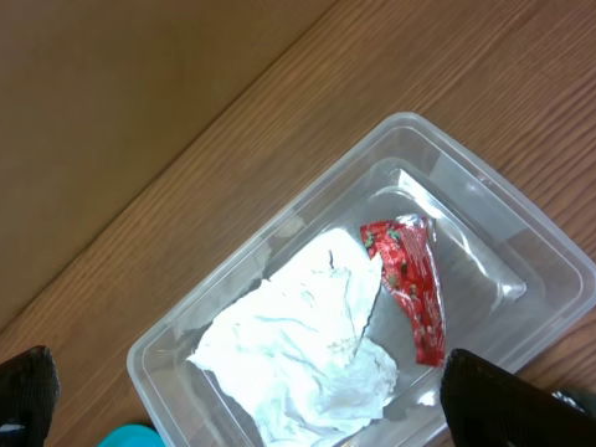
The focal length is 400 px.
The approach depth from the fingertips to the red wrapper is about 25.9 cm.
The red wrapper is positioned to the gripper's right.
